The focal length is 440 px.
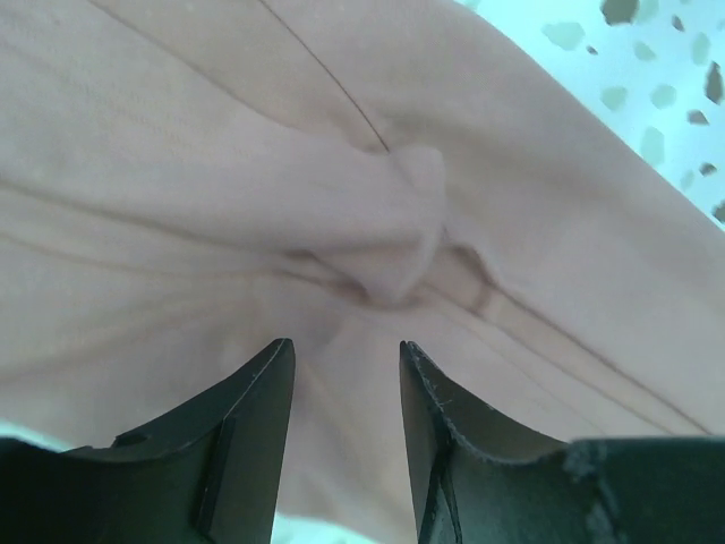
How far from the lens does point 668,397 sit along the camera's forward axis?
25.1 centimetres

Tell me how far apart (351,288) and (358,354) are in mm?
31

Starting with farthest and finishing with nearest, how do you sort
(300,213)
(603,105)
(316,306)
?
(603,105)
(316,306)
(300,213)

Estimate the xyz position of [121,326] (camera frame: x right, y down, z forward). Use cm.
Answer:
(-9.9, 2.0, 17.5)

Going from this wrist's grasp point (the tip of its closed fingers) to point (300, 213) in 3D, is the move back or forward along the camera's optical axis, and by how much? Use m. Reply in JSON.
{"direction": "forward", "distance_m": 0.019}

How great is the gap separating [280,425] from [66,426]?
0.368ft

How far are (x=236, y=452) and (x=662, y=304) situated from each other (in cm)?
24.6

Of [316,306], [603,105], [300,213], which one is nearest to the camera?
[300,213]

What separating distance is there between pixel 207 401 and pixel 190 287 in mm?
99

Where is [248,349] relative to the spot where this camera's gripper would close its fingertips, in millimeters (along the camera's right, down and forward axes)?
(-44, 7, 41)

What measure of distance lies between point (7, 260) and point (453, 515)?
0.181m

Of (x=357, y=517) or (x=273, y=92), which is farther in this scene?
(x=357, y=517)

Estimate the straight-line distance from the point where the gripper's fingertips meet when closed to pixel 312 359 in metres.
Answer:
0.053

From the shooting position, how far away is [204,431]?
75 millimetres

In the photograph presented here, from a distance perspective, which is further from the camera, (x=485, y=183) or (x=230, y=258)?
(x=485, y=183)

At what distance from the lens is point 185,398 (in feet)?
0.607

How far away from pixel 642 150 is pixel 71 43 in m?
0.258

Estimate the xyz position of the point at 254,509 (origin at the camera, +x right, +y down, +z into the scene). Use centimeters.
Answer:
(-2.5, 5.0, 9.4)

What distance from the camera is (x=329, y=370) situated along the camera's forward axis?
7.83 inches

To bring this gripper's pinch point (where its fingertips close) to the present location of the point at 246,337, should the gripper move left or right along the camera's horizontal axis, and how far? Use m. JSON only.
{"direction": "left", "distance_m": 0.044}

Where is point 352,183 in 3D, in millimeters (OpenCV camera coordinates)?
(-7, -36, 173)

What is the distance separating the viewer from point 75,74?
0.159m

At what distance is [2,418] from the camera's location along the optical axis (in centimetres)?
16.9

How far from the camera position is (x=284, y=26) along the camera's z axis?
175mm

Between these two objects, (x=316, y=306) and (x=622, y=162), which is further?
(x=622, y=162)

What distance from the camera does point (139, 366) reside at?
17.9cm

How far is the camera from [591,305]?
0.229 metres
